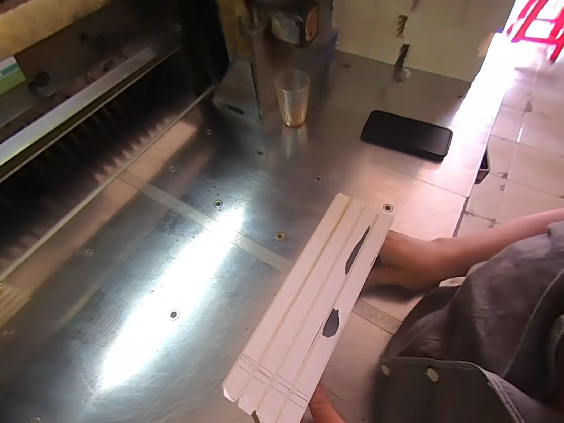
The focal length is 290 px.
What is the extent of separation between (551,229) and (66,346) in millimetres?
594

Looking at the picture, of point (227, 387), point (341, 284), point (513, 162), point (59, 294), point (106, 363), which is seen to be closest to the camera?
point (227, 387)

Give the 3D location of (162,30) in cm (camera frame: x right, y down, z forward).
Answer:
(-22.5, -34.0, 53.7)

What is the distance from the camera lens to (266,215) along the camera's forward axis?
505mm

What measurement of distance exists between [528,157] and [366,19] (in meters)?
1.241

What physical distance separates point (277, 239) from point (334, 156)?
208mm

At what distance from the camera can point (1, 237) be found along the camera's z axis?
57.7 cm

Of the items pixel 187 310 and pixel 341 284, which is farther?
pixel 187 310

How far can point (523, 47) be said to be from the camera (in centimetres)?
151.4

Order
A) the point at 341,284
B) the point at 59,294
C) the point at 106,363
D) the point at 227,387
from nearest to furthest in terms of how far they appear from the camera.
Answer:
the point at 227,387 < the point at 341,284 < the point at 106,363 < the point at 59,294

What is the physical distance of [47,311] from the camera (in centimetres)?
43.7

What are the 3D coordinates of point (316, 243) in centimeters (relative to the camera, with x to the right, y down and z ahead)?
(3.6, 3.2, 29.3)

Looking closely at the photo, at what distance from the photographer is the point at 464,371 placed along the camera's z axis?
216 mm

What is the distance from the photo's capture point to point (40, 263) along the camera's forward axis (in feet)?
1.598

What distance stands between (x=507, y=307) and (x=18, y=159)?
0.623 m

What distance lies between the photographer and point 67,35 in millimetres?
366

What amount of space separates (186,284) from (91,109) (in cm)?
33.8

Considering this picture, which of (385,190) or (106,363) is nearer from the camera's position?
(106,363)

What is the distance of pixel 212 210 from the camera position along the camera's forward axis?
521 mm

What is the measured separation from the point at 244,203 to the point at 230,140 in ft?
0.535

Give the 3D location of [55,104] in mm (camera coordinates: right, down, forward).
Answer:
(-335, -159, 424)

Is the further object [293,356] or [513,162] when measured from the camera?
[513,162]

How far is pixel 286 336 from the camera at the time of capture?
0.823 ft
